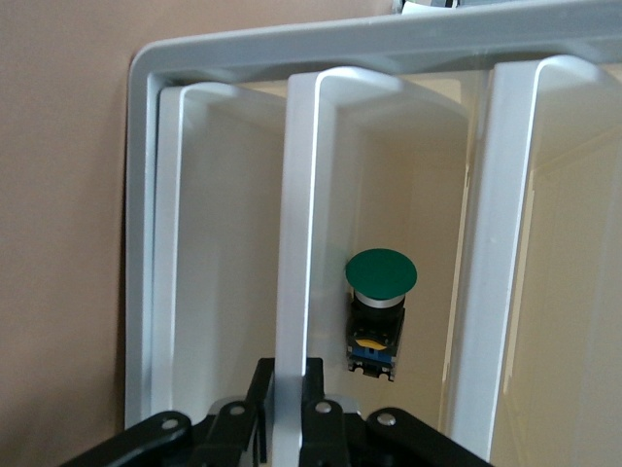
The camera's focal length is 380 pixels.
[request] Answer this for the image: the spot at (151,190) closer to the camera than the spot at (281,446)? Return JSON.
[reply] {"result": false}
[request] What's the distance to the spot at (485,216) from the camera position? Use centimetres. Return JSON.
[reply] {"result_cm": 10.7}
[request] Out of the spot at (179,338) and the spot at (595,292), which one is the farther away? Return JSON.
[reply] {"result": "spot at (595,292)"}
[request] Give me the depth of the spot at (596,442). Use centimetres. Return JSON.
[reply] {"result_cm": 19.9}
[request] I want to know how far the spot at (386,74) is from the camera. Use centimetres. Return JSON.
[reply] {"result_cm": 13.2}
[request] Straight-line distance, the spot at (485,216) to the spot at (281,446)? Use centimetres. Return JSON.
[reply] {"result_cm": 10.8}
[request] Checking: how far is the spot at (596,442) from the spot at (151,190)? Use centimetres. Return JSON.
[reply] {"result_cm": 25.7}
